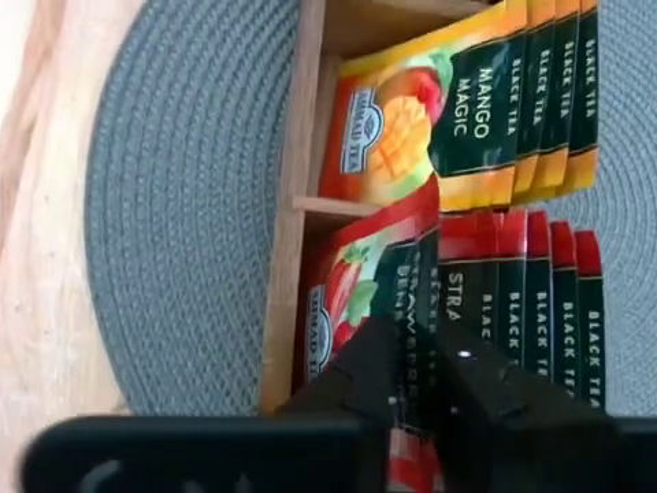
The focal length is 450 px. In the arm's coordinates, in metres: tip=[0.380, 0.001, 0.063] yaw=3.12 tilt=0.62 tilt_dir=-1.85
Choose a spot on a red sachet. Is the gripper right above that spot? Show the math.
Red sachet: pixel (405, 296)
Spot straight below the gripper: (364, 337)
Offset right in the picture ≈ -0.004 m
Offset up in the picture ≈ 0.006 m
Picture right, in the arm's axes = (cos(yaw), sin(yaw)) = (cos(3.12), sin(3.12)) = (-1.000, 0.022)
Picture up, in the arm's axes = (-sin(yaw), cos(yaw)) = (-0.022, -1.000)
Move = offset right × picture right + offset up × picture up = -0.004 × (-1.000, 0.022) + 0.006 × (-0.022, -1.000) = (0.004, -0.006) m
New position = tip + move = (0.380, 0.001) + (0.004, -0.006) = (0.384, -0.005) m
Distance to move = √(0.004² + (-0.006)²) = 0.007 m
Lined up (within 0.02 m)? 0.007 < 0.02, so yes
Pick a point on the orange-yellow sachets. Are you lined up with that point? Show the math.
Orange-yellow sachets: pixel (485, 117)
Spot straight below the gripper: (364, 337)
Offset right in the picture ≈ 0.021 m
Offset up in the picture ≈ 0.055 m
Picture right, in the arm's axes = (cos(yaw), sin(yaw)) = (cos(3.12), sin(3.12)) = (-1.000, 0.022)
Picture up, in the arm's axes = (-sin(yaw), cos(yaw)) = (-0.022, -1.000)
Move = offset right × picture right + offset up × picture up = 0.021 × (-1.000, 0.022) + 0.055 × (-0.022, -1.000) = (-0.022, -0.055) m
New position = tip + move = (0.380, 0.001) + (-0.022, -0.055) = (0.358, -0.054) m
Distance to move = √((-0.022)² + (-0.055)²) = 0.059 m
Lined up (within 0.02 m)? 0.059 ≥ 0.02, so no
